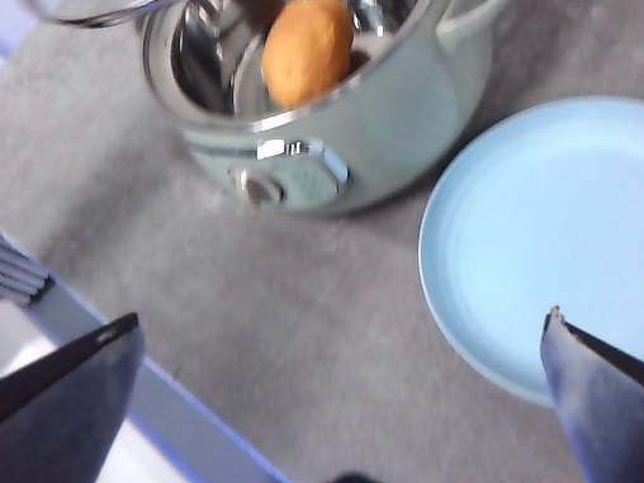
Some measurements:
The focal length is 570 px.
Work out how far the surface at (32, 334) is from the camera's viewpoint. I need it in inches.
around 22.2in
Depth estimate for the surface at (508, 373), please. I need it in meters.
around 0.345m
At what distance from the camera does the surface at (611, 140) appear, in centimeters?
around 37.6cm
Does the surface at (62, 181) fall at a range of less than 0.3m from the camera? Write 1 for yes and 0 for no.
0
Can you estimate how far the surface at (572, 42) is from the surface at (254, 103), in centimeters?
around 25.8cm
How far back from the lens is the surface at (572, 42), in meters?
around 0.430m
